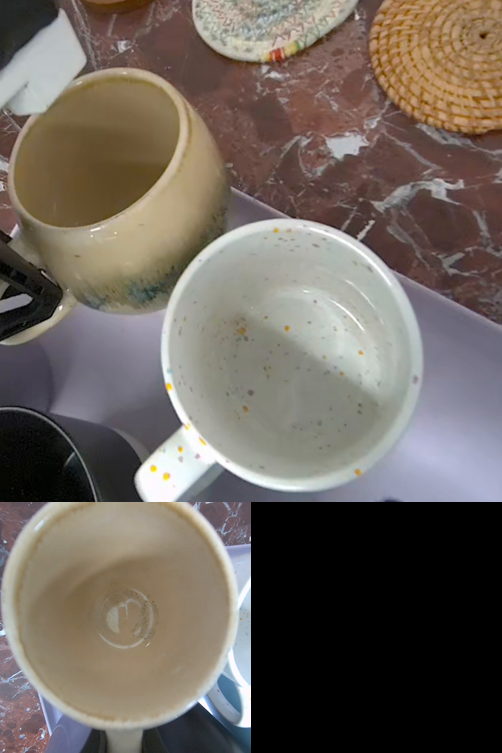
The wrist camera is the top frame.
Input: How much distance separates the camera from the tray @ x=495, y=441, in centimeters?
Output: From the lens, the tray @ x=495, y=441 is about 26.3 centimeters away.
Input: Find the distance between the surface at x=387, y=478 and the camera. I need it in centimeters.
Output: The camera sees the surface at x=387, y=478 at a depth of 26.5 centimeters.
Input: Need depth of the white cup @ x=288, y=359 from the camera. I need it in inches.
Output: The distance from the camera to the white cup @ x=288, y=359 is 10.9 inches.
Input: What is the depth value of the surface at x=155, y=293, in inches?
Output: The surface at x=155, y=293 is at a depth of 8.7 inches.
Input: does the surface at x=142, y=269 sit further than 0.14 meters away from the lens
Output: yes
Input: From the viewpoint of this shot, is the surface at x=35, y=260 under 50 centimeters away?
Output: yes
